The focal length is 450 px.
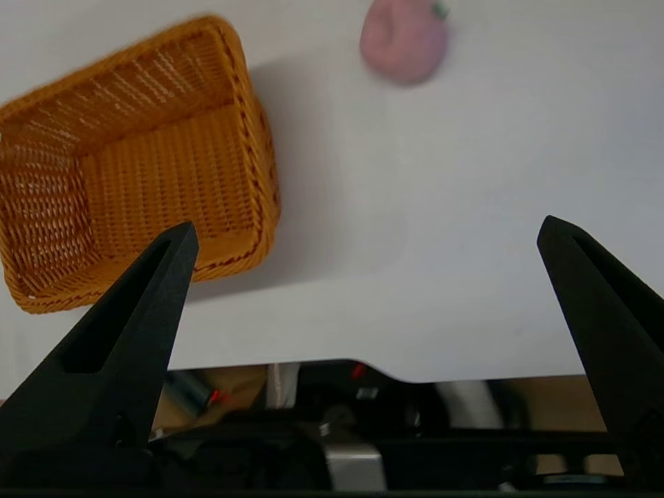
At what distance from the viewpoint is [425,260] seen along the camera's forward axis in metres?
0.383

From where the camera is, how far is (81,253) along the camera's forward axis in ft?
1.570

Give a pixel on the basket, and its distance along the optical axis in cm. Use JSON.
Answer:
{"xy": [138, 167], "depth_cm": 48.2}

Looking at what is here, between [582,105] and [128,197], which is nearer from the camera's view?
[582,105]

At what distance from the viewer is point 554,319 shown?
35.0 cm

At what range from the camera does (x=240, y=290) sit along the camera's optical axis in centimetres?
44.4

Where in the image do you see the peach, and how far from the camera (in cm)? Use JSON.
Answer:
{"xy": [404, 38], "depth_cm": 35.2}

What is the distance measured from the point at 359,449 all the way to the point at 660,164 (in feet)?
1.102

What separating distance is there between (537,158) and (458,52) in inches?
4.33

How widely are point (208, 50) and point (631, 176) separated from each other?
1.143 feet

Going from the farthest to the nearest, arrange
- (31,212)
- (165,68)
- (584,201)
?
(31,212)
(165,68)
(584,201)

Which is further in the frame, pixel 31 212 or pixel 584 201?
pixel 31 212

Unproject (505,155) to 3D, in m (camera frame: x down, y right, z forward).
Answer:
(-0.075, 0.140, 0.361)

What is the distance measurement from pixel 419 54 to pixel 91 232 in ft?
1.281

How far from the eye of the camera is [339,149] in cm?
40.9

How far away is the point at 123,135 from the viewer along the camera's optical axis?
18.97 inches

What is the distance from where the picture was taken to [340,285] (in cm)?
40.8

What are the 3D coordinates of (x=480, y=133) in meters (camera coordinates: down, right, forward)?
(-0.094, 0.121, 0.368)

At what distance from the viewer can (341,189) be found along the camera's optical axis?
40.8 cm
